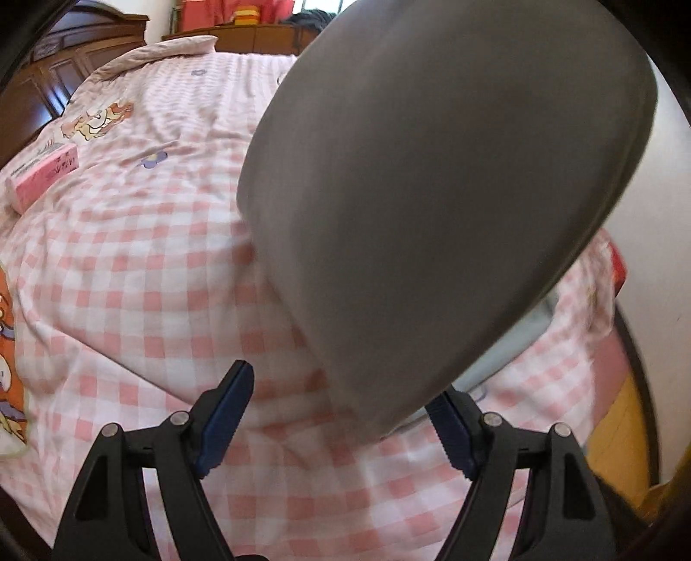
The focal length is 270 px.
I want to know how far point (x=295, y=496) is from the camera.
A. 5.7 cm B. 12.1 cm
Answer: B.
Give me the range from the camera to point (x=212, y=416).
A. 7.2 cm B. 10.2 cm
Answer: A.
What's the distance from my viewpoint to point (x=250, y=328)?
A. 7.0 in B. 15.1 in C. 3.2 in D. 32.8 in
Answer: A.
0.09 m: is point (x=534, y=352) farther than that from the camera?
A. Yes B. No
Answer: A.
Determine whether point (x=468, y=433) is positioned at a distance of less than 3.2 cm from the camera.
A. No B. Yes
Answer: A.
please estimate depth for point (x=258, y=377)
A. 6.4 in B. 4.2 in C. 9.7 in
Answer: A.
